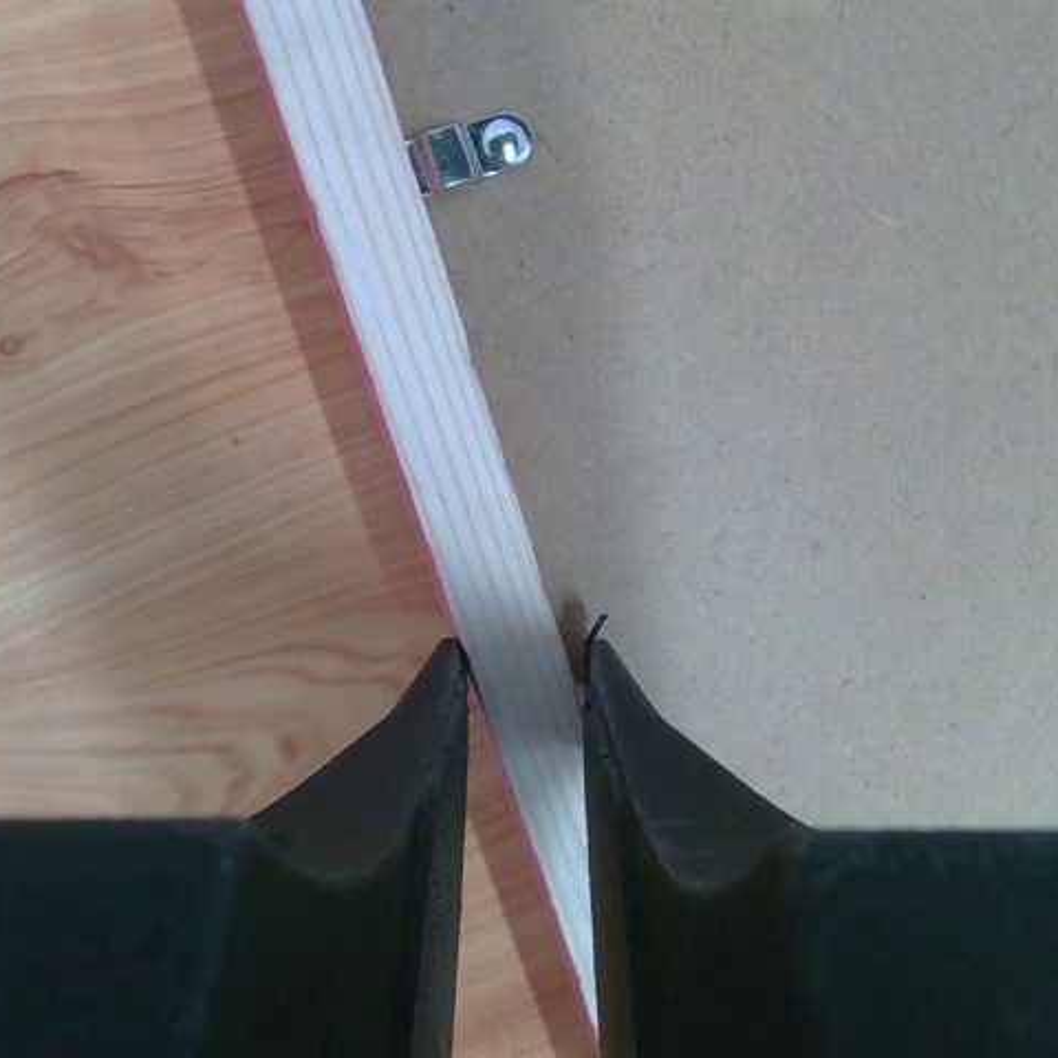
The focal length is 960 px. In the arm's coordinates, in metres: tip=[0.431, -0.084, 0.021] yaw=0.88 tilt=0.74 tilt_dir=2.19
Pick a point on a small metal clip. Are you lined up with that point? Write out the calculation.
Small metal clip: pixel (459, 153)
Spot straight below the gripper: (532, 657)
Gap right in the picture ~ -0.011 m
Gap up in the picture ~ 0.075 m
Picture right, in the arm's axes = (cos(yaw), sin(yaw)) = (cos(0.88), sin(0.88)) = (0.637, 0.771)
Picture up, in the arm's axes = (-sin(yaw), cos(yaw)) = (-0.771, 0.637)
Move = gap right * picture right + gap up * picture up = -0.011 * (0.637, 0.771) + 0.075 * (-0.771, 0.637) = (-0.065, 0.039) m
New position = tip + move = (0.431, -0.084) + (-0.065, 0.039) = (0.366, -0.045) m
Distance to move = sqrt((-0.065)**2 + 0.039**2) = 0.076 m
Lined up (within 0.02 m)? 0.076 >= 0.02, so no
